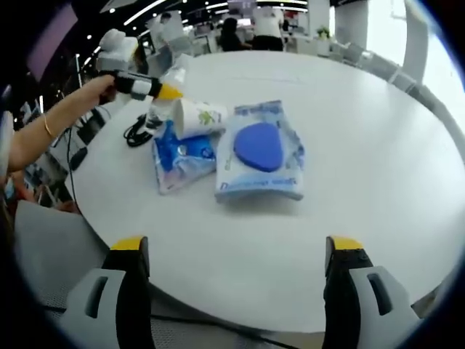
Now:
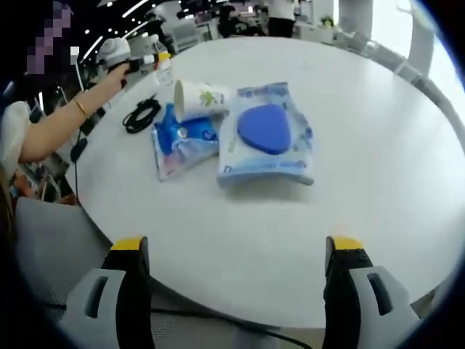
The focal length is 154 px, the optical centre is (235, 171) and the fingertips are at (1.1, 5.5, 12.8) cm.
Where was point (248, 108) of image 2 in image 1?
[243, 126]
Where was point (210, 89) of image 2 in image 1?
[208, 108]
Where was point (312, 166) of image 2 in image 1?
[302, 183]
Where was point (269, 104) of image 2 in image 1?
[263, 122]
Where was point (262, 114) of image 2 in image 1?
[257, 132]
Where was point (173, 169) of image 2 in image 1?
[173, 183]
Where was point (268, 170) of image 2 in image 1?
[261, 187]
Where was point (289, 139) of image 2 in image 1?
[282, 157]
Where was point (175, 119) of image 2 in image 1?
[175, 136]
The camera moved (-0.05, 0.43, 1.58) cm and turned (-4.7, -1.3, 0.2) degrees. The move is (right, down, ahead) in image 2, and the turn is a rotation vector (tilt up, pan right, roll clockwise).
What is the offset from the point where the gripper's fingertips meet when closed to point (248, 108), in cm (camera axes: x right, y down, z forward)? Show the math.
Match in image 1: (243, 126)
Lens distortion: small
Without the rotation = (243, 126) rotated by (4.7, 1.3, -0.2) degrees = (247, 112)
Disparity in y = 112 - 108 = 4 px, too small to triangulate
Depth ≈ 24.7 cm
Right of the camera ≈ 2.2 cm
Down from the camera ≈ -10.8 cm
From the fingertips = (right, down, depth) - fingertips = (2.2, -10.8, 24.7) - (1.1, 5.5, 12.8) = (1.1, -16.3, 11.9) cm
Is that point where the fingertips would close? no
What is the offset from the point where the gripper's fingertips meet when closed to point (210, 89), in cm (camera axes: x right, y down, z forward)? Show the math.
Match in image 1: (208, 108)
Lens distortion: too large to triangulate
Depth ≈ 21.0 cm
Right of the camera ≈ -3.7 cm
Down from the camera ≈ -12.7 cm
From the fingertips = (right, down, depth) - fingertips = (-3.7, -12.7, 21.0) - (1.1, 5.5, 12.8) = (-4.8, -18.2, 8.2) cm
Is that point where the fingertips would close? no
